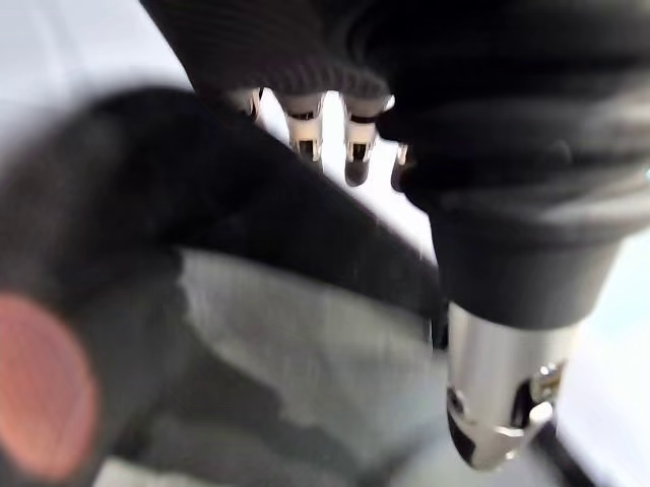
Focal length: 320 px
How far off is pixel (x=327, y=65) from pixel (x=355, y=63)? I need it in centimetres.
~0.7 centimetres
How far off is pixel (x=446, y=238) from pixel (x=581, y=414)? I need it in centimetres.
~18.6 centimetres
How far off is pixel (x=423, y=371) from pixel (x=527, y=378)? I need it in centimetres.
~9.4 centimetres
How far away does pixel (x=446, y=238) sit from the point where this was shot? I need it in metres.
~0.063 metres
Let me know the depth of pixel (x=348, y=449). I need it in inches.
~5.8 inches
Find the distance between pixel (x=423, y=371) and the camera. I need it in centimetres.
~15.7 centimetres
